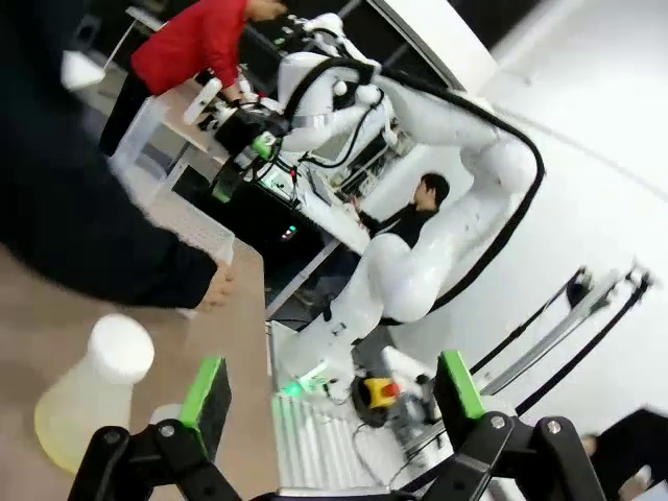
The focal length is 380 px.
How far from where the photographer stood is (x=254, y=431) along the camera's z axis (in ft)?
1.592

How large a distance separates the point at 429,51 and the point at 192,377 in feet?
15.086

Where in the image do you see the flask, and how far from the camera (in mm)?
(89,391), 235 mm

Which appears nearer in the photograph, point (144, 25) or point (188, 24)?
point (188, 24)

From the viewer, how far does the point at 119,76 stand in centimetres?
348.4

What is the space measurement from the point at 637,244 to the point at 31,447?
2923mm

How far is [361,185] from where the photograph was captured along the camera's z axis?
493.4 centimetres

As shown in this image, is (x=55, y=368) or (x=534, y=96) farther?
(x=534, y=96)

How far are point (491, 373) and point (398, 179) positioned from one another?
2799 millimetres

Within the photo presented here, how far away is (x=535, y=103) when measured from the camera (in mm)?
3309

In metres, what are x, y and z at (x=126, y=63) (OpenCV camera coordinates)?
(-2.400, -2.258, 3.552)

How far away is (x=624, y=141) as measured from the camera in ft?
7.583

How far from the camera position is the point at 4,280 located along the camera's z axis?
1.116 ft

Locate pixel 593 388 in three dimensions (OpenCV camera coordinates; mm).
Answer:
(1601, 811, 1832)

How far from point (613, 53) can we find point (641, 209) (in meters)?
1.969

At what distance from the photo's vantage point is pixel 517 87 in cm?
364.6

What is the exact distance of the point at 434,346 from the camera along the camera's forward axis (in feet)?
9.831

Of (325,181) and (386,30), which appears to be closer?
(325,181)
